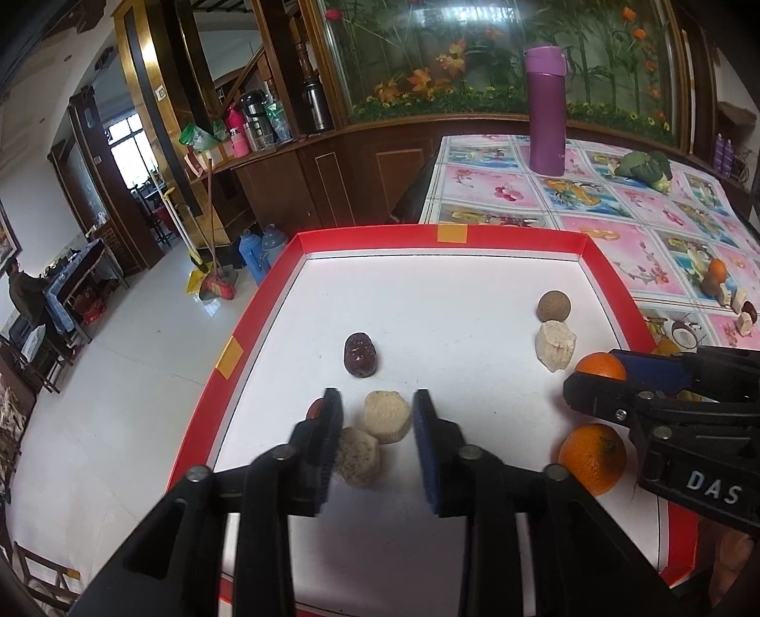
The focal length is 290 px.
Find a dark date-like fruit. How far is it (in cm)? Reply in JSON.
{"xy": [360, 356], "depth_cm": 15.8}
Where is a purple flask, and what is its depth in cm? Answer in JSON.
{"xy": [547, 116], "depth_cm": 30.5}
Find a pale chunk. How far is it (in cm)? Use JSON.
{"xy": [555, 341], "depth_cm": 14.3}
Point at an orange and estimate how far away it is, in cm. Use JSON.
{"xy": [592, 453], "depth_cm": 8.8}
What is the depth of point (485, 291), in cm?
20.2
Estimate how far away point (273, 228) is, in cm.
140.3
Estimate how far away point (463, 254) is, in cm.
23.5
